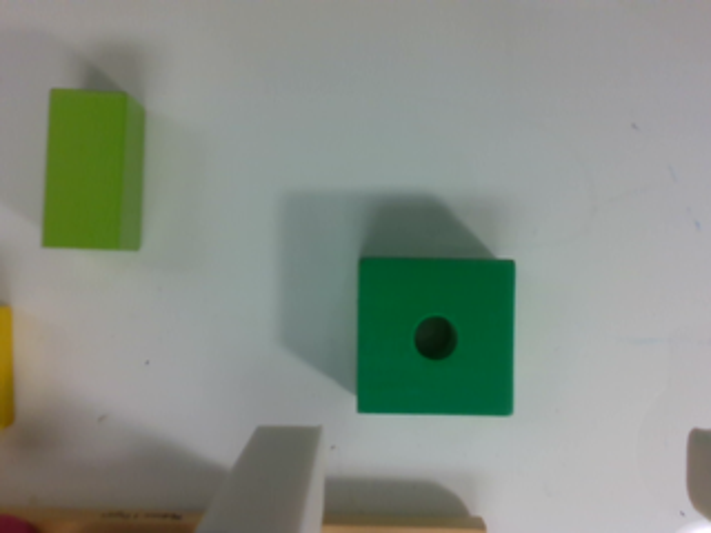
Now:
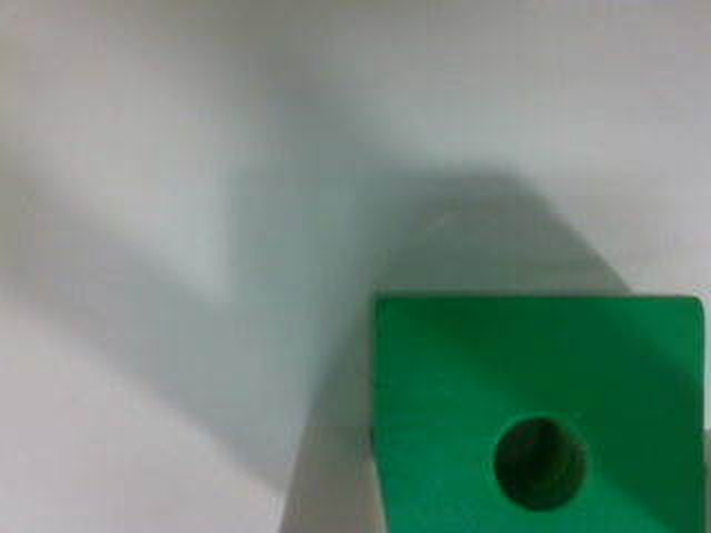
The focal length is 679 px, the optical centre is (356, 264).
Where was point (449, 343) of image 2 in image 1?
[394, 279]
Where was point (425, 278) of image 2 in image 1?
[387, 250]
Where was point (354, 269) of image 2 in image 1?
[350, 245]
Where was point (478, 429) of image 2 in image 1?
[407, 319]
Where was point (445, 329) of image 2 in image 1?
[392, 273]
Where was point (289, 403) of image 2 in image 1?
[315, 315]
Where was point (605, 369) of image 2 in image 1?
[466, 291]
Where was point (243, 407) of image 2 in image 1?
[291, 317]
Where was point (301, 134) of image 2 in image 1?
[322, 173]
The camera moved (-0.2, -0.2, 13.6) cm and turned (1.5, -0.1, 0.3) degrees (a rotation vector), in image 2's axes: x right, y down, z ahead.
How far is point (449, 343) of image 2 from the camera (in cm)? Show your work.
In image 1: (394, 279)
Lens distortion: small
With the camera's turn undone = (394, 279) rotated by (-1.5, 0.1, -0.3) degrees = (395, 297)
Disparity in x = 395 - 449 = -54 px
Pixels from centre = 395 - 356 = 39 px
Depth = (focal length * move right - pixels from centre * move ahead) / disparity = (679 * (-0.2) - 39 * 13.6) / (-54) = (-135.8 - 530.4) / (-54) = -666.2 / (-54) = 12.3 cm
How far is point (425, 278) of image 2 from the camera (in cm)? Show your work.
In image 1: (387, 250)
Lens distortion: small
With the camera's turn undone = (387, 250) rotated by (-1.5, 0.1, -0.3) degrees = (388, 268)
Disparity in x = 388 - 425 = -37 px
Pixels from centre = 388 - 356 = 32 px
Depth = (focal length * move right - pixels from centre * move ahead) / disparity = (679 * (-0.2) - 32 * 13.6) / (-37) = (-135.8 - 435.2) / (-37) = -571 / (-37) = 15.4 cm
